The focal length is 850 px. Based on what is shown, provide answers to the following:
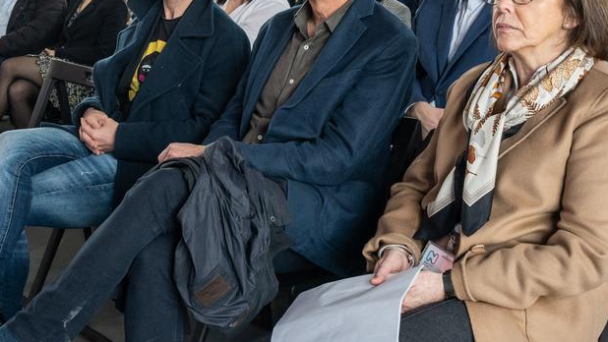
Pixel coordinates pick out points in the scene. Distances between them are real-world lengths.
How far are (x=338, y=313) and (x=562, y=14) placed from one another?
27.0 inches

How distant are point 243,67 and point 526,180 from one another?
111 centimetres

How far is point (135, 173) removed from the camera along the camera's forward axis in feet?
7.65

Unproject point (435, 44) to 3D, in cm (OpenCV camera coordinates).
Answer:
(41, -40, 276)

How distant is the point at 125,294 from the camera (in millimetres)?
1863

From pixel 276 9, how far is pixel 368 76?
1553 mm

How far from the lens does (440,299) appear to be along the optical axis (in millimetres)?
1553

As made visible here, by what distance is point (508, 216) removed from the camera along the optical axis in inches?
61.5

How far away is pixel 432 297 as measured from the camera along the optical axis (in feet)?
5.07

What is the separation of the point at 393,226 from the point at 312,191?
277mm

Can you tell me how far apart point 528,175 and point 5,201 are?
4.52ft

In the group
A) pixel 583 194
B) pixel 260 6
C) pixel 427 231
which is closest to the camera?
pixel 583 194

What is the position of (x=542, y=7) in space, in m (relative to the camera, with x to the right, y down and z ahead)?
(0.43, -0.30, 1.61)

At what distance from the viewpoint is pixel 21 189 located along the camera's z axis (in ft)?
7.36

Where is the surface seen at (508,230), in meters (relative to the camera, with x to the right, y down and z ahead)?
(0.36, 0.11, 1.57)

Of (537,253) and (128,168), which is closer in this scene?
(537,253)

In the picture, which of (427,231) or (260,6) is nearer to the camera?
(427,231)

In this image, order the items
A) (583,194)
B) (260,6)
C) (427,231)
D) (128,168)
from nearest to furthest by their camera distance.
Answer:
(583,194) < (427,231) < (128,168) < (260,6)

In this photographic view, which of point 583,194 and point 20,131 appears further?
point 20,131

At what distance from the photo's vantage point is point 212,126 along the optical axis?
231cm

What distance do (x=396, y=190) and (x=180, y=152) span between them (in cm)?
58

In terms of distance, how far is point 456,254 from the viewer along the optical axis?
1595 mm

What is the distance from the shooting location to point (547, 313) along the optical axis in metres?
1.52
